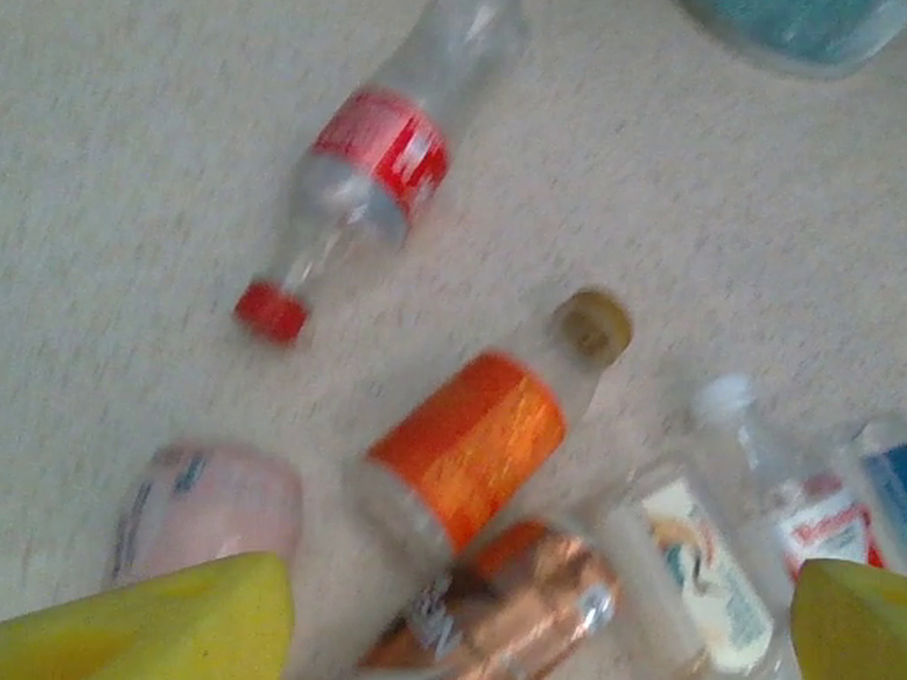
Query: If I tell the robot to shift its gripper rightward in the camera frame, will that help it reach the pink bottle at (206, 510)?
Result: no
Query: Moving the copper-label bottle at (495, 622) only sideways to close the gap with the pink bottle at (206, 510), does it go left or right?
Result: left
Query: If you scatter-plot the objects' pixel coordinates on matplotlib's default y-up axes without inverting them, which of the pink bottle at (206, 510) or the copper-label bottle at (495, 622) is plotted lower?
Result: the pink bottle
